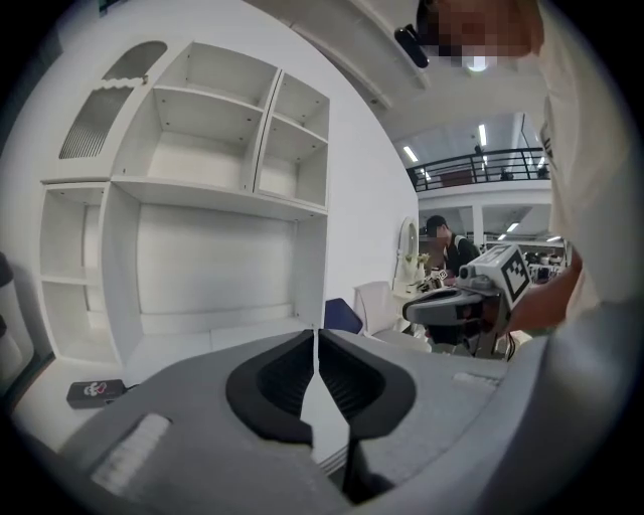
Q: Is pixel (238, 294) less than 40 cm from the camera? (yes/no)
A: no
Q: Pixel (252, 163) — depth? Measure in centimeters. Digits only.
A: 39.2
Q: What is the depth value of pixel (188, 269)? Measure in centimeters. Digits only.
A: 48.4
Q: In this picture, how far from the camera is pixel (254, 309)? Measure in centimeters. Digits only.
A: 64.3
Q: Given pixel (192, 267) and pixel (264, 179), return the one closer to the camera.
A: pixel (192, 267)
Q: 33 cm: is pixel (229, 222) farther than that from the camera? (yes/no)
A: yes
